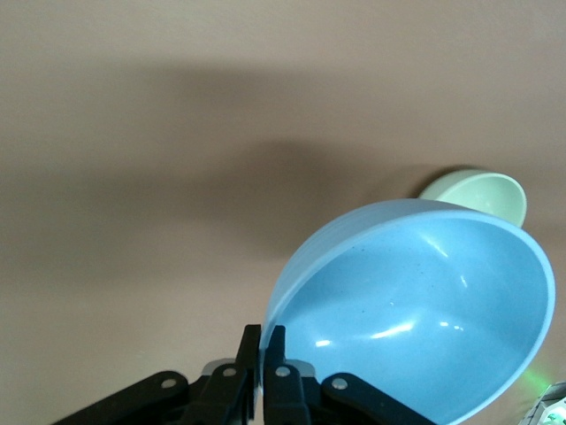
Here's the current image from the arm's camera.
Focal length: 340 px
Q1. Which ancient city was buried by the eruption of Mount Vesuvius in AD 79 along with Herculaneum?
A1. Pompeii

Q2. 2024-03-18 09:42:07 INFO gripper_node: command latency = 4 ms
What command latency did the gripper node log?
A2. The logged command latency was 4 ms.

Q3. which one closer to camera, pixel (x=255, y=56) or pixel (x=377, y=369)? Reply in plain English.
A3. That would be pixel (x=377, y=369).

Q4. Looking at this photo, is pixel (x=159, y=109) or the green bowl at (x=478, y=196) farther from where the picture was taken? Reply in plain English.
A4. Farther: the green bowl at (x=478, y=196)

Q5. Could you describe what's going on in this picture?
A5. A black gripper is at the bottom edge, with its fingers at the rim of a large light blue bowl tilted so its inside shows. A smaller pale green bowl sits behind it on a plain beige surface with soft shadows. In the lower right corner there is part of a pale object with a green glow near it.

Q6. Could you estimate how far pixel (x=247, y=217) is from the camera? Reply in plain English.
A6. Close to 382 mm.

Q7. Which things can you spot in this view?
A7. I can see a blue bowl, a pale green bowl, a black gripper, a beige surface and part of a pale object with a green glow in the corner.

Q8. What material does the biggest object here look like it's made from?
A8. It looks like smooth, shiny plastic.

